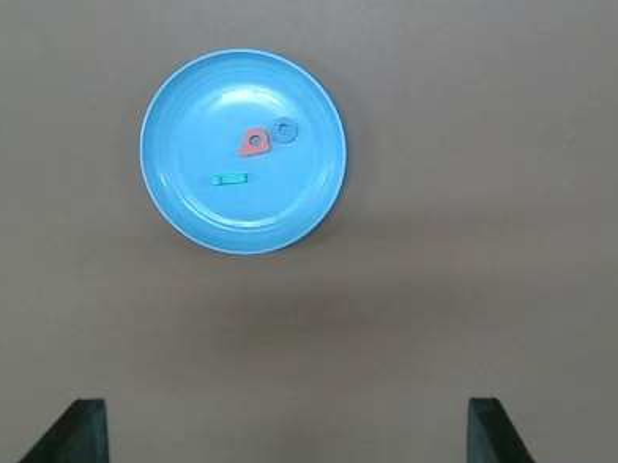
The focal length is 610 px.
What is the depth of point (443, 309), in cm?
63.3
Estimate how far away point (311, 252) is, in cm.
62.5
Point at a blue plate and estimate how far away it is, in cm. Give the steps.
Location: (237, 197)
Edge pixels: (141, 151), (346, 151)
Size in pixels = 346 - 141 = 205 px
Physical size ≈ 19.7 cm
Depth = focal length × physical size / size in pixels = 610 × 19.7 / 205 = 58.6 cm
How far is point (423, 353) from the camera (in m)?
0.640
